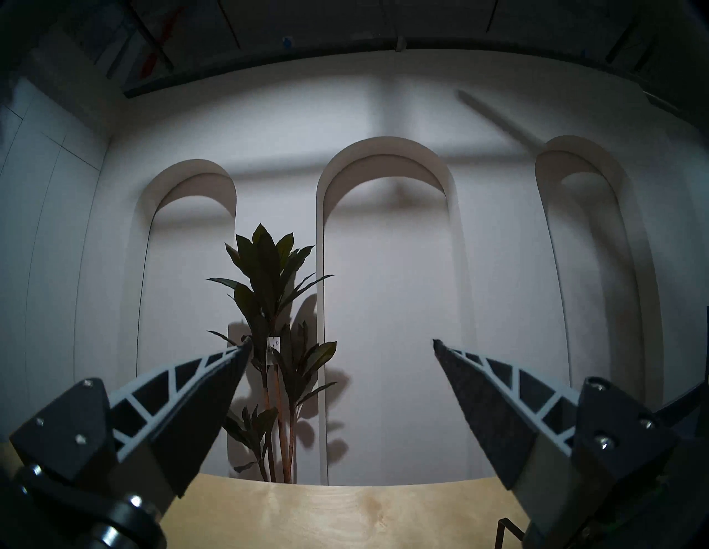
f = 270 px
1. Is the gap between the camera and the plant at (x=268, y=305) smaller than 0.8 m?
No.
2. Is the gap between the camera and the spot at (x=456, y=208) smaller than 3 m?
Yes.
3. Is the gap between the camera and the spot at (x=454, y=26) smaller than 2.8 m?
Yes.
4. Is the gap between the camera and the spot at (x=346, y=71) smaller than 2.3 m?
Yes.
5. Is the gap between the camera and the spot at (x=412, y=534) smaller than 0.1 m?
No.
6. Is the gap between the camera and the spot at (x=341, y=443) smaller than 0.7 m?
No.
